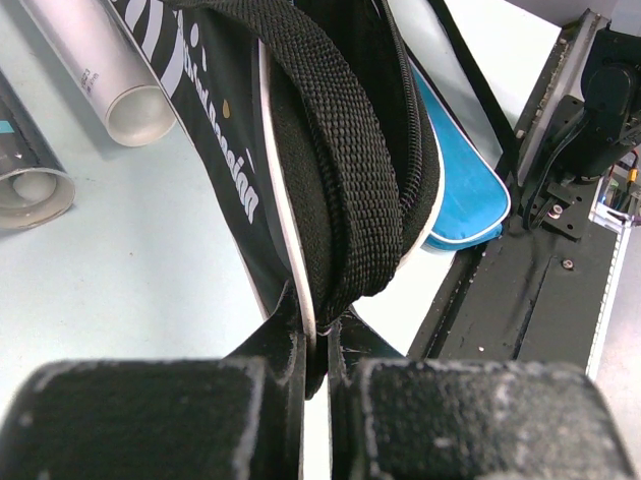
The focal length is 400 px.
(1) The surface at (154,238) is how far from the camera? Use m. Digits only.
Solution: 0.338
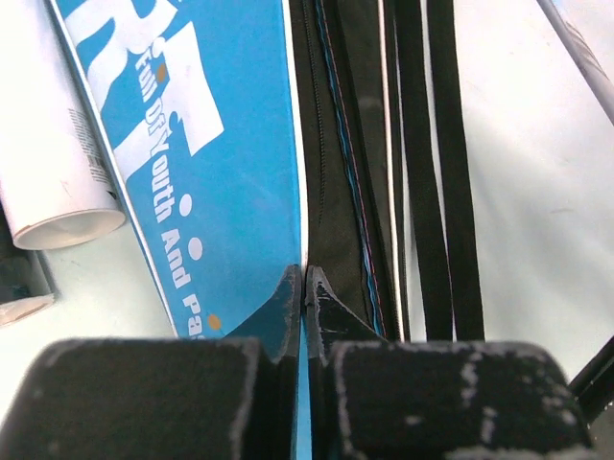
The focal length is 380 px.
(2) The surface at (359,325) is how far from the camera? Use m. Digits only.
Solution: 0.088
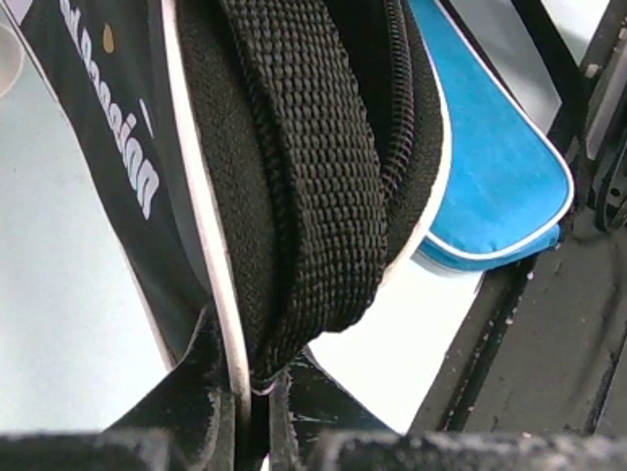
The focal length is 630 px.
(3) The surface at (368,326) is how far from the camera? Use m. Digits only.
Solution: 0.341
